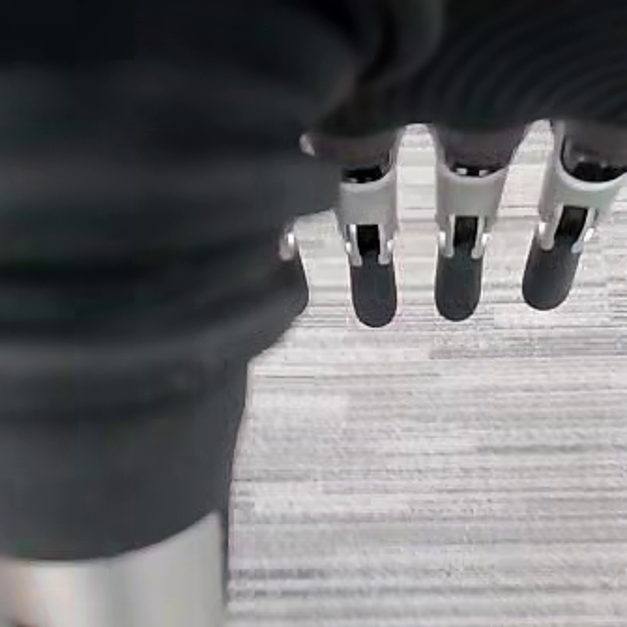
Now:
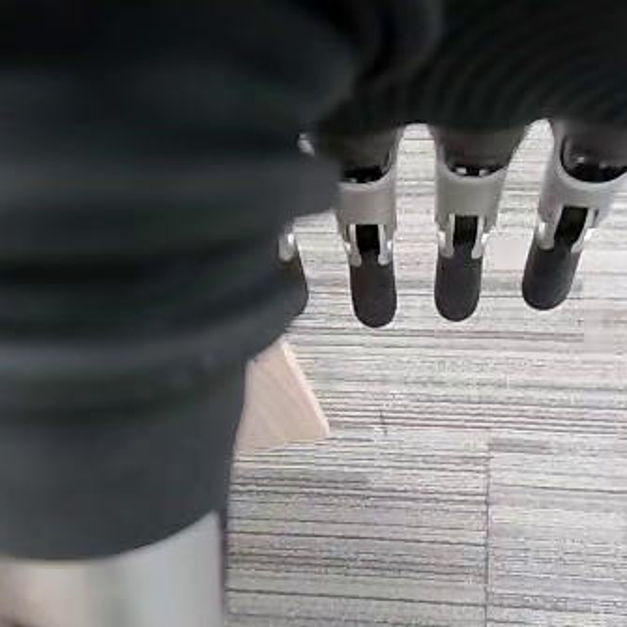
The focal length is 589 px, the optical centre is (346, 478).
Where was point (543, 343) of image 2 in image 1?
hidden
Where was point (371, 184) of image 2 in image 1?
on the gripper
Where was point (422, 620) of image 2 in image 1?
hidden
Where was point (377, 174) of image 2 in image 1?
on the gripper
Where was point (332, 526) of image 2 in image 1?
hidden
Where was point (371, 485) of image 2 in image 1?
hidden
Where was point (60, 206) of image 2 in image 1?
on the gripper
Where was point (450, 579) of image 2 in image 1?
hidden
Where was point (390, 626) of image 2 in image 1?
hidden
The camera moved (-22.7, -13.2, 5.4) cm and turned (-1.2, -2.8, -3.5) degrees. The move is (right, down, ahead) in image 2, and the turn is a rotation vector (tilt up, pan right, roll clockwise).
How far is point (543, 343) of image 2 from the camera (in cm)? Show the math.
Match in image 1: hidden, so can't triangulate
Depth ≈ 61.9 cm
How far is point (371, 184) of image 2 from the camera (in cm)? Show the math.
Match in image 1: it moves with the camera, so can't triangulate
Depth ≈ 14.1 cm
